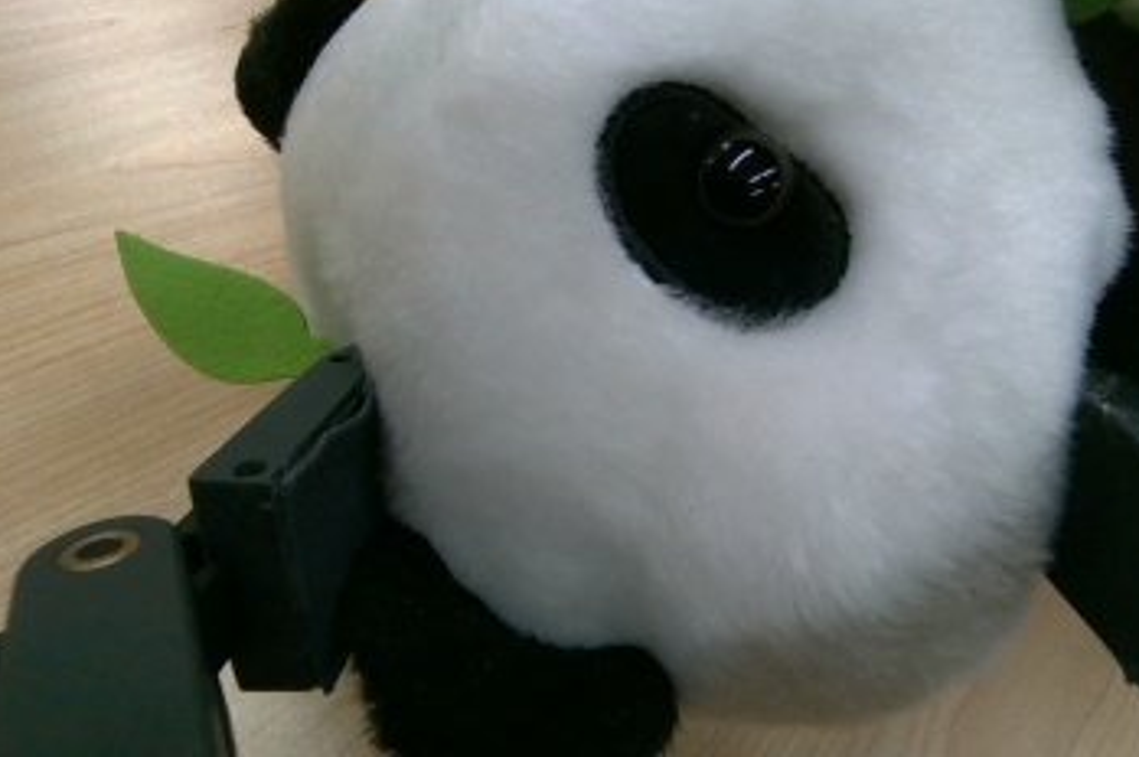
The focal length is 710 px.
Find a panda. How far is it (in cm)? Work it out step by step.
Pixel: (706, 210)
Edges: (367, 363), (1081, 363)
Apparent size = 1081 − 367 = 714 px
Real size ≈ 7.9 cm
Distance = focal length × real size ÷ apparent size = 710 × 7.9 ÷ 714 = 7.9 cm
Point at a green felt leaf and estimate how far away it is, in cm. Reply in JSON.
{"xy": [226, 321], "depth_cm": 14.1}
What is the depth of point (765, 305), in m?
0.08
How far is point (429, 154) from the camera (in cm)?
7.7
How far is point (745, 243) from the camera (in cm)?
7.6
